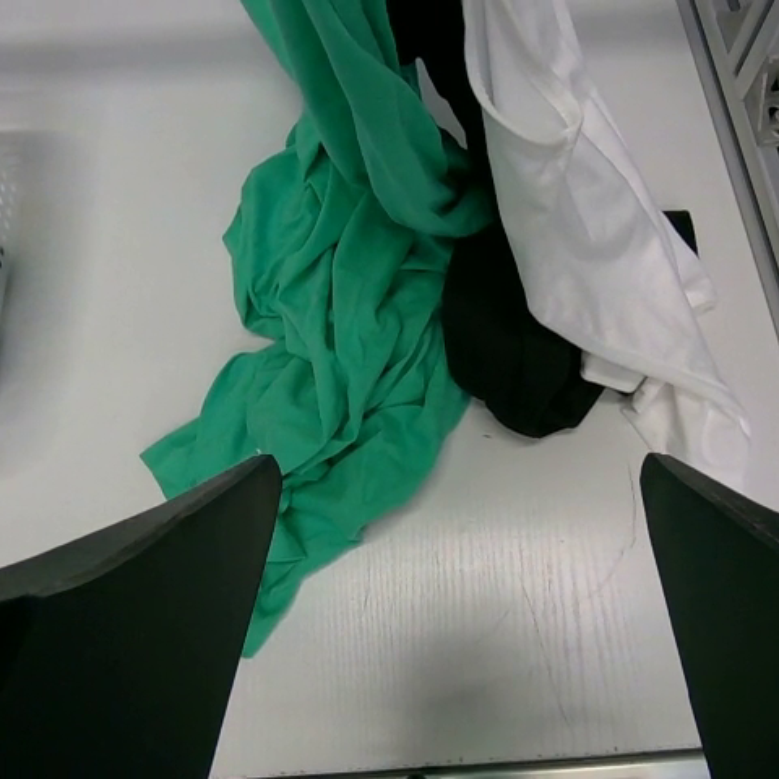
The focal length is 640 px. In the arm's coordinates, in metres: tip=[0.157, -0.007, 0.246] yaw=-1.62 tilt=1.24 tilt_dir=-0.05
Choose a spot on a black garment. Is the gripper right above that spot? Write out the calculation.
Black garment: pixel (505, 357)
Going straight down, the gripper lands at: (467, 570)
Error right in the picture ≈ 0.021 m
Error up in the picture ≈ 0.106 m
Picture right, in the arm's axes = (cos(yaw), sin(yaw)) = (cos(-1.62), sin(-1.62)) = (-0.049, -0.999)
Picture up, in the arm's axes = (-sin(yaw), cos(yaw)) = (0.999, -0.049)
Move = error right * picture right + error up * picture up = 0.021 * (-0.049, -0.999) + 0.106 * (0.999, -0.049) = (0.105, -0.026) m
Goal = tip + move = (0.157, -0.007) + (0.105, -0.026) = (0.262, -0.033) m
Length of the move = sqrt(0.105^2 + (-0.026)^2) = 0.108 m
Lined up (within 0.02 m)? 0.108 >= 0.02, so no
